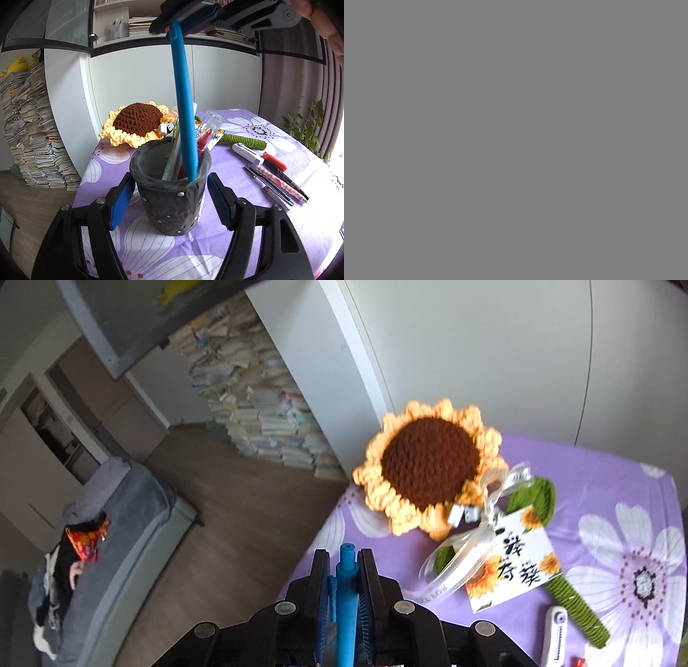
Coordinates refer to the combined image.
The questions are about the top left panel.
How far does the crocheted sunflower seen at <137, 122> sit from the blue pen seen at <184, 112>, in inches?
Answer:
8.9 inches
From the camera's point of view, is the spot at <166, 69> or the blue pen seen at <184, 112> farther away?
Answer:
the spot at <166, 69>
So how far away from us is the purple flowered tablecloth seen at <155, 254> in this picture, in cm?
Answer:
10.6 centimetres
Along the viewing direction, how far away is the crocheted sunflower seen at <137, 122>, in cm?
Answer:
28.5 centimetres
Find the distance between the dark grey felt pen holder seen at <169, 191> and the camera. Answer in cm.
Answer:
8.2 centimetres
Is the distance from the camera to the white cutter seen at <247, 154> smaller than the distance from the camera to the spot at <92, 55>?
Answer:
yes
